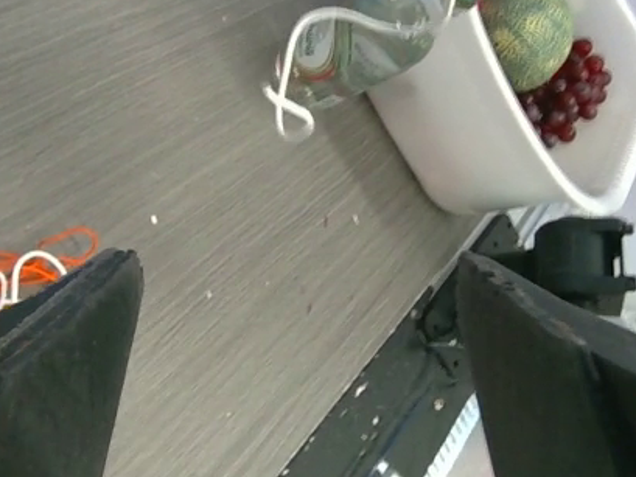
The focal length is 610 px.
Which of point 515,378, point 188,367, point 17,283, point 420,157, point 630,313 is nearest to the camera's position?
point 515,378

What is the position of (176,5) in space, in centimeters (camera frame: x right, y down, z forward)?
(-10.2, -16.9, 42.8)

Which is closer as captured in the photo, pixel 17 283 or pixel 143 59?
pixel 17 283

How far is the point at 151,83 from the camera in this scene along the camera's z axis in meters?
0.40

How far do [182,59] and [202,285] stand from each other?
15.9 cm

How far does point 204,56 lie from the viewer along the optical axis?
0.44 m

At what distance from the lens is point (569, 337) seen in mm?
91

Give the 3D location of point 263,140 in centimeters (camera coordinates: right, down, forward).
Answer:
(-4.1, -7.5, 46.2)

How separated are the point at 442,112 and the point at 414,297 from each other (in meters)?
0.16

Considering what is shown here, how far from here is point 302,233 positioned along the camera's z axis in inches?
18.63

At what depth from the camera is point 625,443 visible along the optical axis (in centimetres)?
7.5

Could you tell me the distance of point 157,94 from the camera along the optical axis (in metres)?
0.41

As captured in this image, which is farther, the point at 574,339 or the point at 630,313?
the point at 630,313

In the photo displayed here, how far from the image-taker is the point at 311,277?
0.47 metres

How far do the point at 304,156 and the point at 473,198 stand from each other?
162 millimetres

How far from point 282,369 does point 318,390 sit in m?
0.04

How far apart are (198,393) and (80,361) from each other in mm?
293

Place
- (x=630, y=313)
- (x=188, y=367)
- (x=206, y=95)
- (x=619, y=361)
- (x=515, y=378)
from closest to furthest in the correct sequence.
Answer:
1. (x=619, y=361)
2. (x=515, y=378)
3. (x=188, y=367)
4. (x=206, y=95)
5. (x=630, y=313)

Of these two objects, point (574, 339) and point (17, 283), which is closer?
point (574, 339)

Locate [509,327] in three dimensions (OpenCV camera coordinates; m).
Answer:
(0.035, 0.016, 0.113)

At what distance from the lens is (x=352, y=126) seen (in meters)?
0.53

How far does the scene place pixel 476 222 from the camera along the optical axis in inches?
25.10

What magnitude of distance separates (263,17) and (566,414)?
0.45 meters
